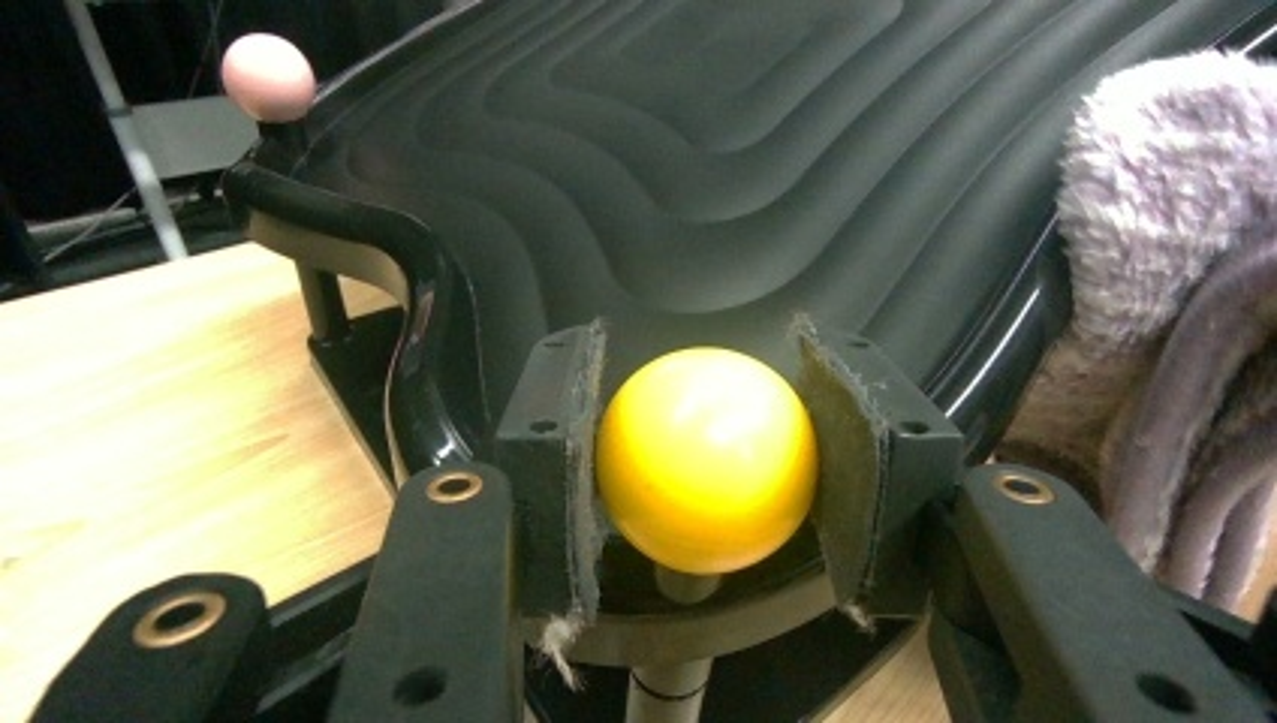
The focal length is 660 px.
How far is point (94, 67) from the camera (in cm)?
119.2
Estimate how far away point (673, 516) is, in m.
0.080
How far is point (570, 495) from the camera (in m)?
0.071
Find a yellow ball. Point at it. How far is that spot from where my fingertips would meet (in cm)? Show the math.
Where the fingertips would meet: at (694, 405), depth: about 11.4 cm
Yellow ball: at (706, 435), depth: about 8.2 cm
Ahead = object depth - fingertip depth = 8.2 - 11.4 = -3.2 cm
Right of the fingertips: about -0.1 cm
Down from the fingertips: about 0.2 cm
Distance = sqrt(ahead^2 + right^2 + down^2) = sqrt((-3.2)^2 + (-0.1)^2 + 0.2^2) = 3.2 cm
